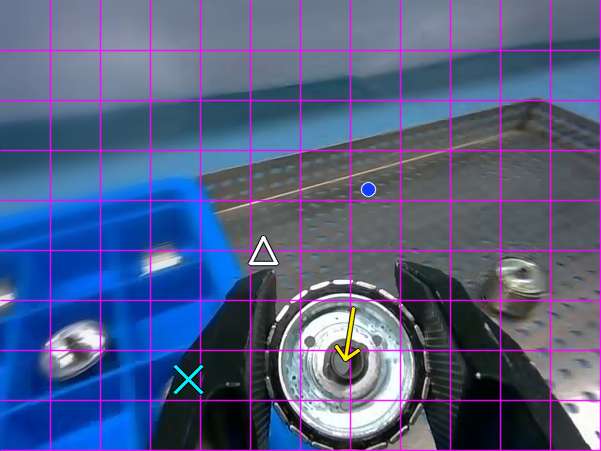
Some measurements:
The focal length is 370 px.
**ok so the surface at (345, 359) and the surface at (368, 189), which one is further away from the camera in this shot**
the surface at (368, 189)

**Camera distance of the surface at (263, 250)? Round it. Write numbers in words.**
thirty-three centimetres

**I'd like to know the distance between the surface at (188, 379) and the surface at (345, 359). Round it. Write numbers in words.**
four centimetres

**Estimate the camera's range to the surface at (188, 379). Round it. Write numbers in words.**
six centimetres

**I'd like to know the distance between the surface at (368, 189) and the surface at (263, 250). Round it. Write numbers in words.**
fourteen centimetres

